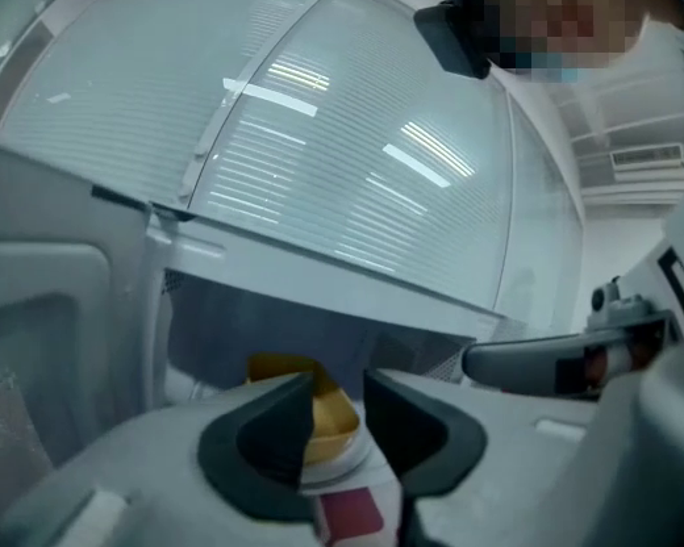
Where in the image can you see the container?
(330,421)

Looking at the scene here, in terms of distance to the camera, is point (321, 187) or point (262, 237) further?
point (321, 187)

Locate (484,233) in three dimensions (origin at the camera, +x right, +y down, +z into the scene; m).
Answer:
(0.578, -0.162, 0.709)

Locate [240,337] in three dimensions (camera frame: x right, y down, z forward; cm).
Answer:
(-19.3, 12.2, 33.9)

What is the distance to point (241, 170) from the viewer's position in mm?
375

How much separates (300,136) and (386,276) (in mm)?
449

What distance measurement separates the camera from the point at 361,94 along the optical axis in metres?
0.467

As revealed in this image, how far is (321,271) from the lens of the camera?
0.422 feet

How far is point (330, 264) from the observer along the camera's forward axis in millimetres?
131

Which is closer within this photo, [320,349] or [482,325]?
[482,325]

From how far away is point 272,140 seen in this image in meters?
0.394

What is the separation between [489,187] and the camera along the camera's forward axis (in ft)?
2.353

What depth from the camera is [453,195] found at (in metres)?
0.625

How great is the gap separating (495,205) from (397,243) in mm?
593

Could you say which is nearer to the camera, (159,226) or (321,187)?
(159,226)

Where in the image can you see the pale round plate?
[343, 463]

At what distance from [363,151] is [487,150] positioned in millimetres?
687

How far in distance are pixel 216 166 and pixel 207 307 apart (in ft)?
0.993

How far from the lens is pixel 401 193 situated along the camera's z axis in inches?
21.13
